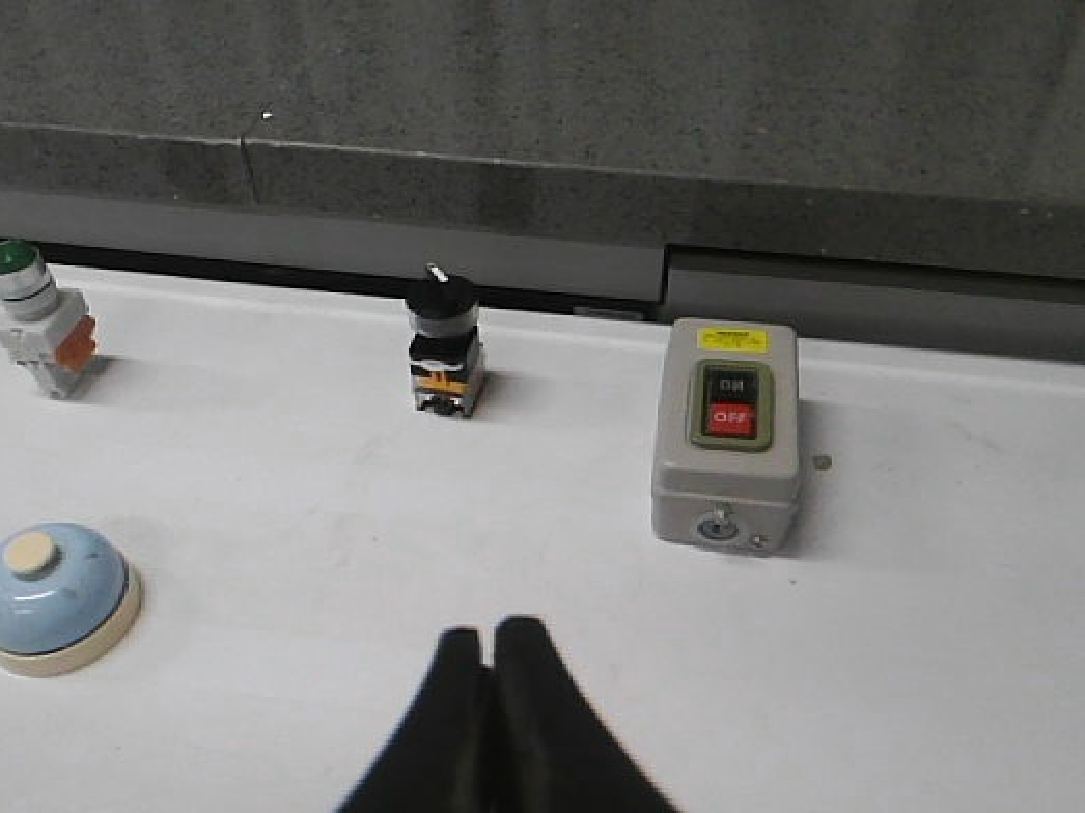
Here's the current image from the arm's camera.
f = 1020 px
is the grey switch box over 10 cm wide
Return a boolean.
False
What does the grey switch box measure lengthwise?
10.7 cm
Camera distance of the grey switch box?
41.2 cm
